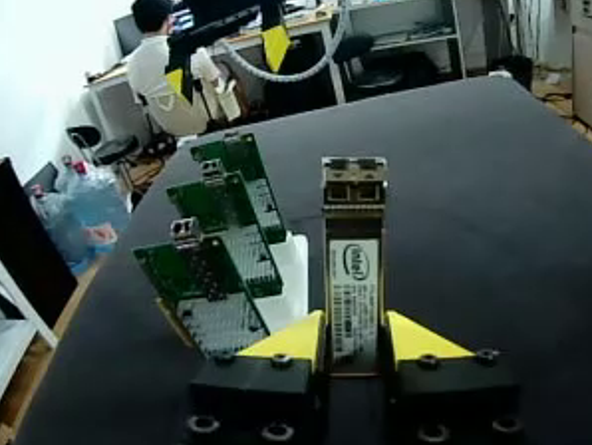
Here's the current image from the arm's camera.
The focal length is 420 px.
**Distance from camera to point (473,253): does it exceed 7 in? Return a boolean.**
true

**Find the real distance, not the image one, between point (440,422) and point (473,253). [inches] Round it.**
13

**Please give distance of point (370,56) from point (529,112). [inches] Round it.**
90

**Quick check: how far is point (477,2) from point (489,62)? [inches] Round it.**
18

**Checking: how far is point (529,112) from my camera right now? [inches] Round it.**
22

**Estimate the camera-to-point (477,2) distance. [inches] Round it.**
95

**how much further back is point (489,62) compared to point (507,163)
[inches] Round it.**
86

